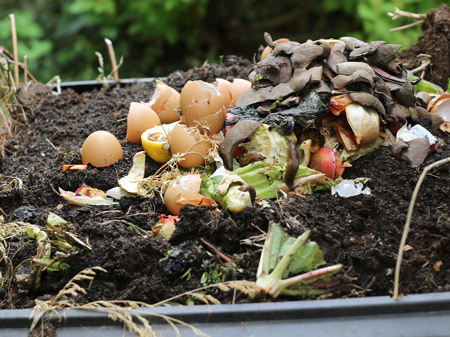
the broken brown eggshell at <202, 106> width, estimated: 1.9 inches
